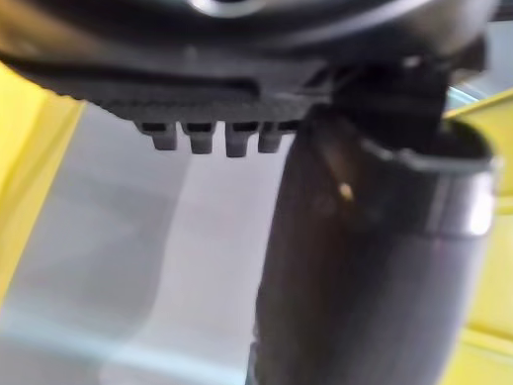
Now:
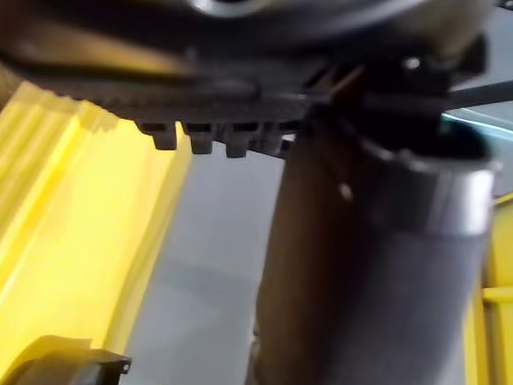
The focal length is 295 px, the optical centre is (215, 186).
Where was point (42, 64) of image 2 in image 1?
on the gripper
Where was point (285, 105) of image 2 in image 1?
on the gripper
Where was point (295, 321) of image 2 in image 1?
on the gripper
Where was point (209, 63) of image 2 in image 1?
on the gripper
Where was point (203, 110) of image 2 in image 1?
on the gripper
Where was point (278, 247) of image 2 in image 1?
on the gripper
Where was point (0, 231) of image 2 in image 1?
out of view
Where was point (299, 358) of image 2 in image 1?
on the gripper
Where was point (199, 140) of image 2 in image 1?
on the gripper
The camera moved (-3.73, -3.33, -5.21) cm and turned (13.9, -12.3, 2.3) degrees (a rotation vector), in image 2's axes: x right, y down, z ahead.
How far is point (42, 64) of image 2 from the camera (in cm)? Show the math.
Same point in image 1: it moves with the camera, so can't triangulate
Estimated depth ≈ 5.0 cm
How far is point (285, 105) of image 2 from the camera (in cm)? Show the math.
Same point in image 1: it moves with the camera, so can't triangulate
Estimated depth ≈ 6.1 cm
